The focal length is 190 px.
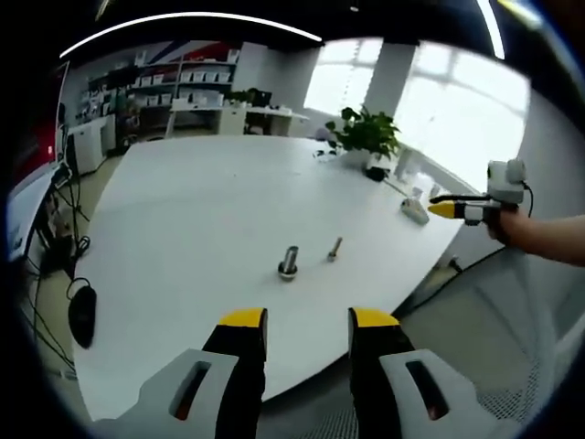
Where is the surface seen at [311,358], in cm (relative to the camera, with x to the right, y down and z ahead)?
(0.9, 19.2, 23.0)

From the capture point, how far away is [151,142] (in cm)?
73.9

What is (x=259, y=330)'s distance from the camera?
0.263 feet

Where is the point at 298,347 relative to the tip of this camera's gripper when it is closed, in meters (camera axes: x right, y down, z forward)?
(-0.007, 0.128, 0.117)

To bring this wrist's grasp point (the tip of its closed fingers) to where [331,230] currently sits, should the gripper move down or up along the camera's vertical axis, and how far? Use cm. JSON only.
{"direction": "up", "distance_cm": 3.4}

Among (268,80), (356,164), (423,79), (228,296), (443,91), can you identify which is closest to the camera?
(228,296)

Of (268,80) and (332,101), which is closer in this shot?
(332,101)

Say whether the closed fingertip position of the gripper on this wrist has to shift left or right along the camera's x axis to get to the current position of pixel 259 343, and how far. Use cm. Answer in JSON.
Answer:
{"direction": "left", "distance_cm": 1.8}

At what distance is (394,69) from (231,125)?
8.760 feet

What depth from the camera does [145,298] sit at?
0.711ft

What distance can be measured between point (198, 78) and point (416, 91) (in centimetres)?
479.4

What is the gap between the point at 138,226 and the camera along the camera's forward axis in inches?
12.65

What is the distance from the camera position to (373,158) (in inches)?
41.12

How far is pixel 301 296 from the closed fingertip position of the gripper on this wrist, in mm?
206

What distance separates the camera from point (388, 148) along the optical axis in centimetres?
96.9

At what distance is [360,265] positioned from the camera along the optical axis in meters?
0.41

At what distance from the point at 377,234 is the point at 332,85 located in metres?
3.94

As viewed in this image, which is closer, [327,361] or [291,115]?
[327,361]

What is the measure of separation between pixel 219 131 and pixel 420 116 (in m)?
2.94

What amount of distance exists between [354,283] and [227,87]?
5.53 m

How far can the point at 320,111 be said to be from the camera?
3.61 meters

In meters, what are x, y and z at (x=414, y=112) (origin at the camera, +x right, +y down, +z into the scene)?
(1.532, -1.549, 2.080)

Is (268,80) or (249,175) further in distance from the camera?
(268,80)

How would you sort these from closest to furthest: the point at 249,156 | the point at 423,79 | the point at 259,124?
the point at 249,156
the point at 423,79
the point at 259,124

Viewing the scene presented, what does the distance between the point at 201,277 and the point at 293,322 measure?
0.17 m

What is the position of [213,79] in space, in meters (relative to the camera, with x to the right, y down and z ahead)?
(-2.344, -3.692, 3.527)

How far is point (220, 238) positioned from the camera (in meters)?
0.38
